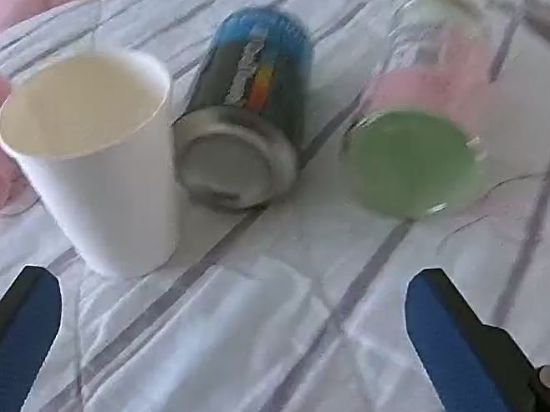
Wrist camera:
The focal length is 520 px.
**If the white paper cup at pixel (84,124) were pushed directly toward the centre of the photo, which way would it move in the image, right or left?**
right

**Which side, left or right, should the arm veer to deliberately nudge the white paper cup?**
left

